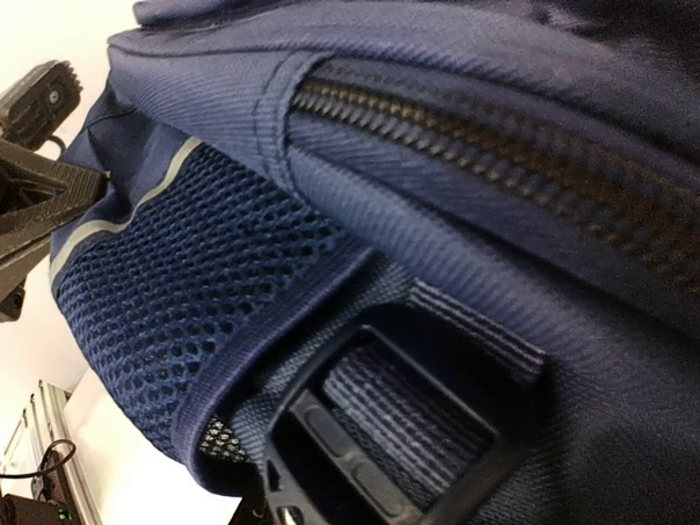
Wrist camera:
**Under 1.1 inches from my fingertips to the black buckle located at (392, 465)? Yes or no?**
no

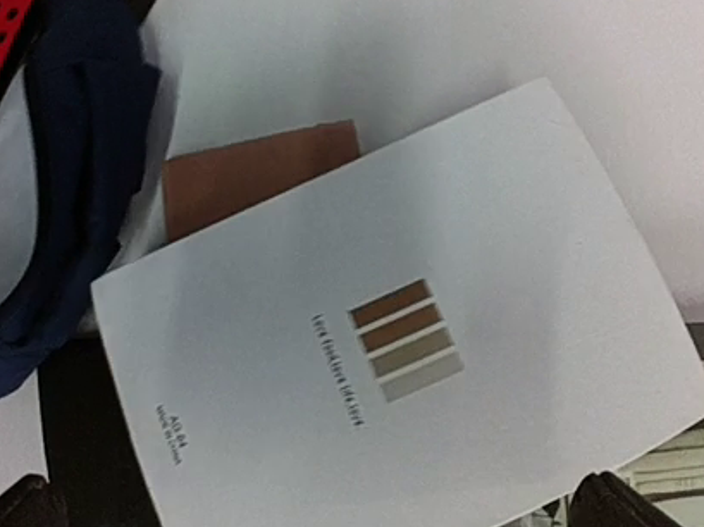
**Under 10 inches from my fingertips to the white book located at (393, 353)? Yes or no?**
yes

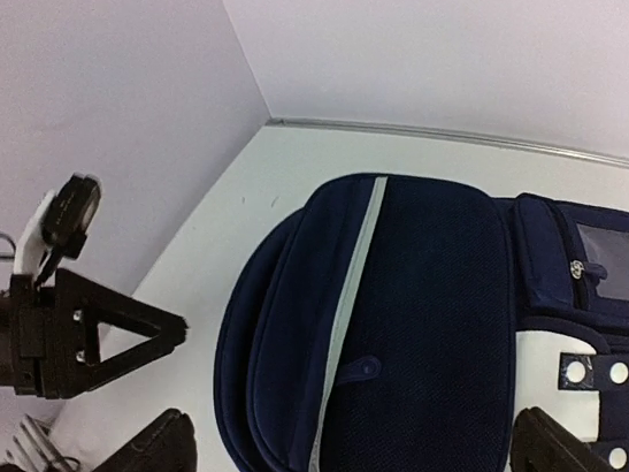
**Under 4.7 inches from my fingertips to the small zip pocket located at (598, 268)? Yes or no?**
no

